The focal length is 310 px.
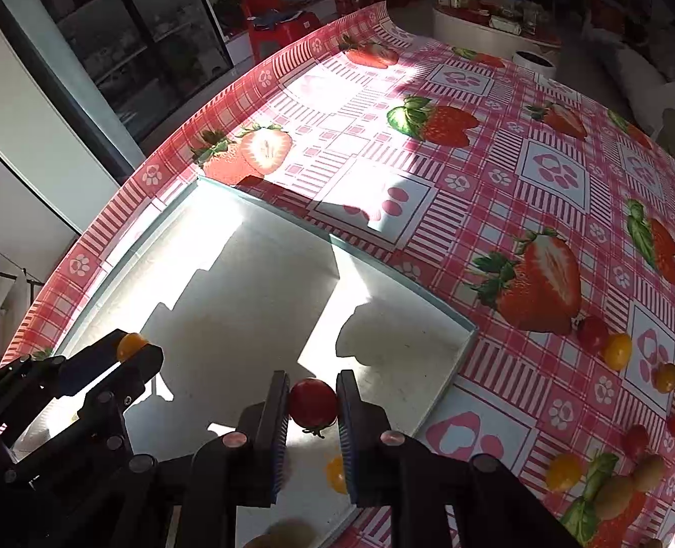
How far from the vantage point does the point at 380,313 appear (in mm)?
172

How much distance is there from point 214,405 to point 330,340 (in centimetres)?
7.6

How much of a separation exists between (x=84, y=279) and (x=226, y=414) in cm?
16.4

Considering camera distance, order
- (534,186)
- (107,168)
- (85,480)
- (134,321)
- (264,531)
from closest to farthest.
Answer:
1. (85,480)
2. (264,531)
3. (134,321)
4. (534,186)
5. (107,168)

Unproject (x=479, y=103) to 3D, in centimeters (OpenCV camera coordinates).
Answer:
(15.6, -18.7, 27.4)

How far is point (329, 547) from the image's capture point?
11.3cm

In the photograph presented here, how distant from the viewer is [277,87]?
27.7cm

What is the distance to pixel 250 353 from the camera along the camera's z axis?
0.168 m

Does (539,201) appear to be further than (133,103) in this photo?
No

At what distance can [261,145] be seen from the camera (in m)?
0.263

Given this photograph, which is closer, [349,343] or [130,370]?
[130,370]

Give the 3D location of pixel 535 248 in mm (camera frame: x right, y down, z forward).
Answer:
(137, -20, 182)

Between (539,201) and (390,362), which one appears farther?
(539,201)

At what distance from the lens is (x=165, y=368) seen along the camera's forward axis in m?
0.167

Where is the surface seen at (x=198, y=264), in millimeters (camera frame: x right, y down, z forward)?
(-97, -8, 201)

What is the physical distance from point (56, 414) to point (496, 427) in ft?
1.040

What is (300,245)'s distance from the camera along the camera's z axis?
184 millimetres

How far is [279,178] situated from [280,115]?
0.088m

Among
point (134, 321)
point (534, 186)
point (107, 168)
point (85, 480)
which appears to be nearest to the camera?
point (85, 480)

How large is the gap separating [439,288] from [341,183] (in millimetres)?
108

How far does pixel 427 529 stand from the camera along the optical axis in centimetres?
4.2

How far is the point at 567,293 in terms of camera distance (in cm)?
16.5

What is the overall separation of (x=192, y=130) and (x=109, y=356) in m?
0.192
